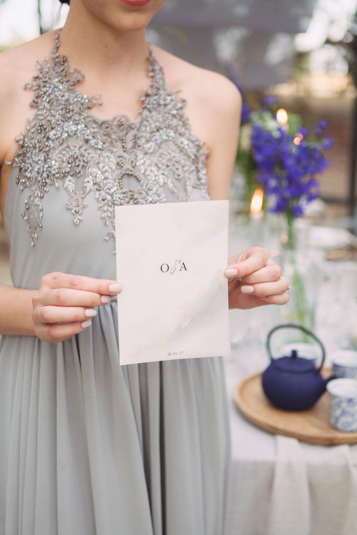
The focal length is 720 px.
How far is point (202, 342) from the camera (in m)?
0.906
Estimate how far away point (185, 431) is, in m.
1.016
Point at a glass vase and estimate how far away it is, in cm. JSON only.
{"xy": [299, 277], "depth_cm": 153.7}
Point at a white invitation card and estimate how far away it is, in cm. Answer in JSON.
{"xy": [172, 280], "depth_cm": 88.4}
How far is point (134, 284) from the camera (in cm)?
87.4
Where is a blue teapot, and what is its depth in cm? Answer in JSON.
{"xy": [293, 377], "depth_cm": 123.5}
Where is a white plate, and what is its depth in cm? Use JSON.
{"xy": [328, 237], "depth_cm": 233.4}
